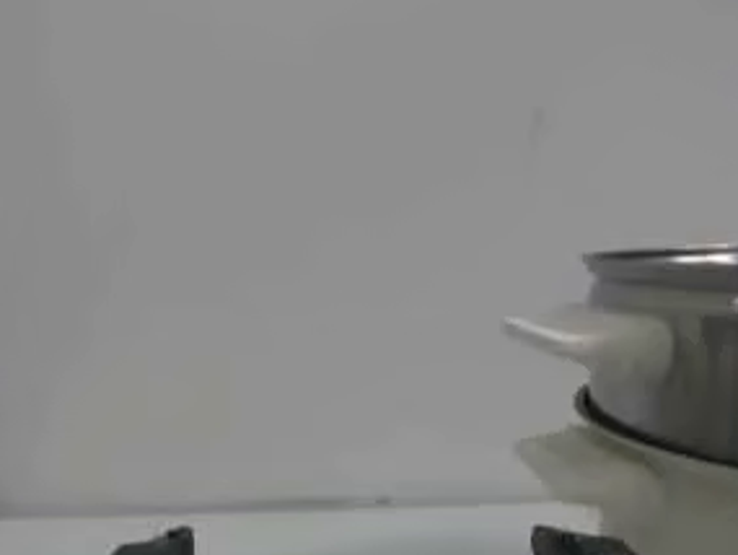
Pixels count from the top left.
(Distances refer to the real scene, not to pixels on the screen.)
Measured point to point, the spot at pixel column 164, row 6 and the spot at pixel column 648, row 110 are 0.39 metres apart.
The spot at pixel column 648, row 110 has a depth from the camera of 0.71 metres.
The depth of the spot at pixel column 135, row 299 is 0.69 metres.
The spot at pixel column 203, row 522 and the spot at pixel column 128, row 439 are 0.10 metres apart.
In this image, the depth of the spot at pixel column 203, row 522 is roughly 0.68 metres.
